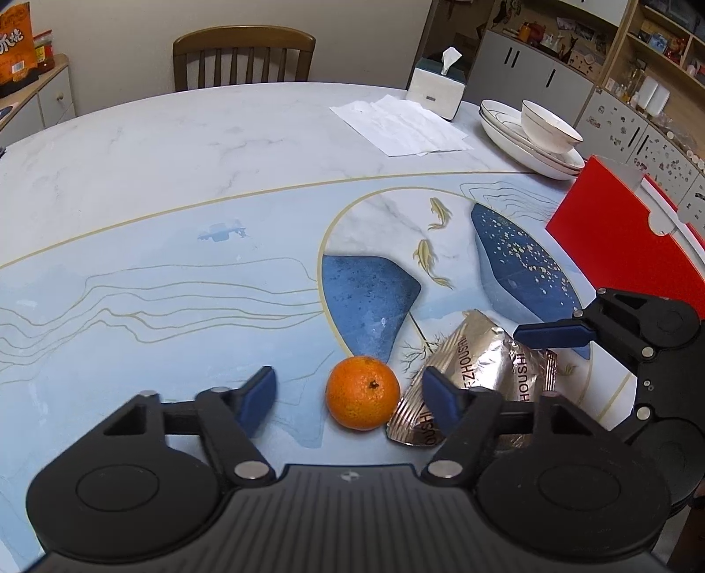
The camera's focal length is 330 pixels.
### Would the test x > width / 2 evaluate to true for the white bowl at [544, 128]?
yes

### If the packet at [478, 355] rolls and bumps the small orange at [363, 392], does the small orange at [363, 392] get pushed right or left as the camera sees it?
left

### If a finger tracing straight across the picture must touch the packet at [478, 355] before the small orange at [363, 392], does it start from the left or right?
right

